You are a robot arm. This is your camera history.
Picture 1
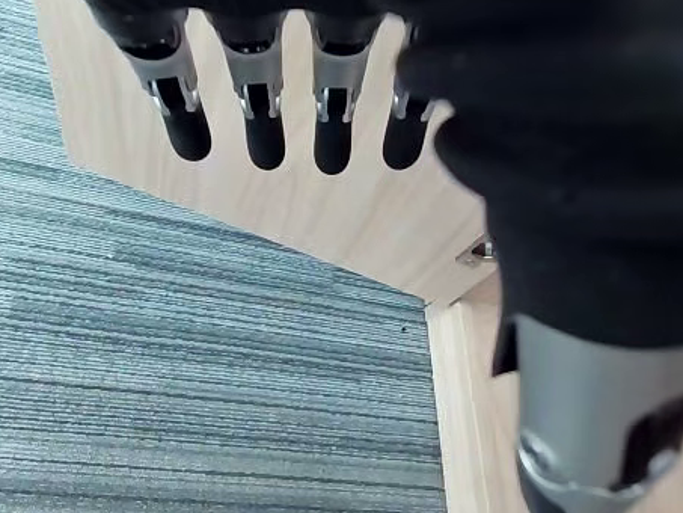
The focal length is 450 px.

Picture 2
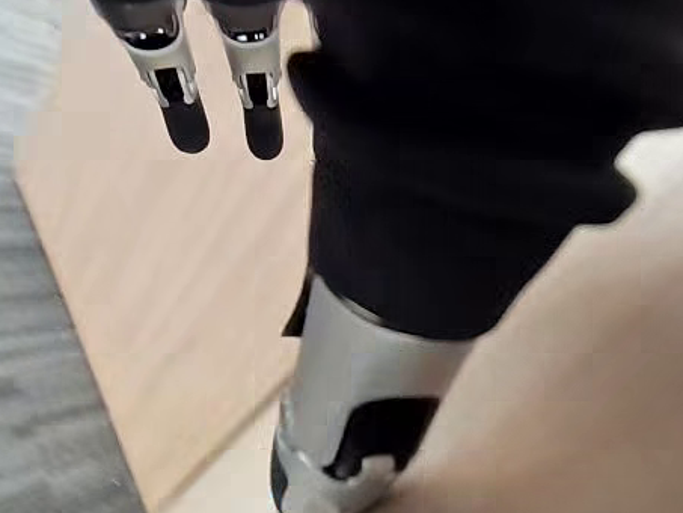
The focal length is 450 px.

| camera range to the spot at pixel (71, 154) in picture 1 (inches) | 17.0 |
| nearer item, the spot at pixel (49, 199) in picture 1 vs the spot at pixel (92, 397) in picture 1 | spot at pixel (92, 397) in picture 1 |
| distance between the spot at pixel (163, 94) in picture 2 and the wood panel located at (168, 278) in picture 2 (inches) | 24.3 |
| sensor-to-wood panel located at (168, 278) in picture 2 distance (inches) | 28.3 |
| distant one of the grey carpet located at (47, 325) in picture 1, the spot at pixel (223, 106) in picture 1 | grey carpet located at (47, 325) in picture 1 |
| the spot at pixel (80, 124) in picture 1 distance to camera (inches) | 15.4 |
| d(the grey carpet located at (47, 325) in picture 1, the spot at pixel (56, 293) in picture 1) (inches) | 1.3 |
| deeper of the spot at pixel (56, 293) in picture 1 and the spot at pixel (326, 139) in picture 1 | spot at pixel (56, 293) in picture 1 |
